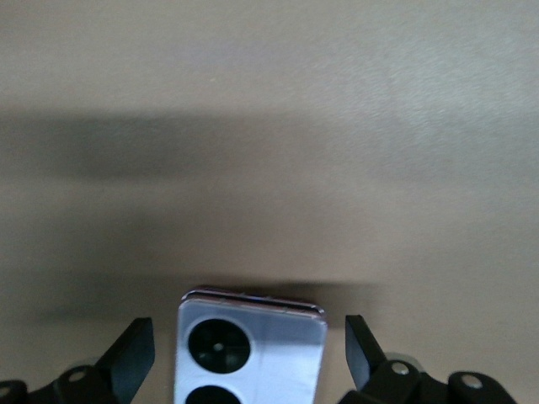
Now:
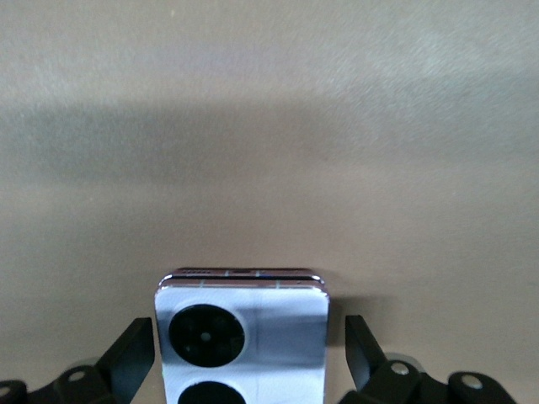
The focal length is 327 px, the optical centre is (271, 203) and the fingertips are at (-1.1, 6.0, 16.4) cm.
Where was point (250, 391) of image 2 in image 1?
[249, 398]
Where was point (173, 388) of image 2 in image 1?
[182, 388]
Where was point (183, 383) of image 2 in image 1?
[192, 384]
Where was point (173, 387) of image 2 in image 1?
[182, 387]
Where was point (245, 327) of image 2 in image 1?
[253, 343]
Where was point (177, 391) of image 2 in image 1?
[185, 391]
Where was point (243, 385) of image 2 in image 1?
[244, 392]
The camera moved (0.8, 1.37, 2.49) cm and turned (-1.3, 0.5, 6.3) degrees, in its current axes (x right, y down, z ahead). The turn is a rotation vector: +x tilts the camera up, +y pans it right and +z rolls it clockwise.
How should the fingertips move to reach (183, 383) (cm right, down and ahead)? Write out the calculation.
Same point in image 1: (192, 384)
Lens distortion: small
With the camera's turn undone = (192, 384) rotated by (1.3, -0.5, -6.3) degrees = (210, 382)
Shift in x = 210 − 183 = 27 px
Pixels from centre = 210 − 271 = -61 px
Depth = (focal length × move right − pixels from centre × move ahead) / shift = (327 × 0.8 − (-61) × 2.49) / 27 = (261.6 − (-151.89)) / 27 = 413.49 / 27 = 15.3 cm
Right of the camera = (x − centre x) × depth / focal length = (183 − 271) × 15.3 / 327 = -4.1 cm
Down from the camera = (y − centre y) × depth / focal length = (383 − 203) × 15.3 / 327 = 8.4 cm
Offset = (right, down, depth) − fingertips = (-4.1, 8.4, 15.3) − (-1.1, 6.0, 16.4) = (-3.0, 2.4, -1.1) cm
Between the fingers? no
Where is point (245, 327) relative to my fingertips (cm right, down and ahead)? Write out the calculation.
Same point in image 1: (253, 343)
Lens distortion: small
With the camera's turn undone = (253, 343) rotated by (1.3, -0.5, -6.3) degrees = (265, 336)
Shift in x = 265 − 245 = 20 px
Pixels from centre = 265 − 271 = -6 px
Depth = (focal length × move right − pixels from centre × move ahead) / shift = (327 × 0.8 − (-6) × 2.49) / 20 = (261.6 − (-14.94)) / 20 = 276.54 / 20 = 13.8 cm
Right of the camera = (x − centre x) × depth / focal length = (245 − 271) × 13.8 / 327 = -1.1 cm
Down from the camera = (y − centre y) × depth / focal length = (327 − 203) × 13.8 / 327 = 5.2 cm
Offset = (right, down, depth) − fingertips = (-1.1, 5.2, 13.8) − (-1.1, 6.0, 16.4) = (0.0, -0.8, -2.6) cm
Between the fingers? maybe
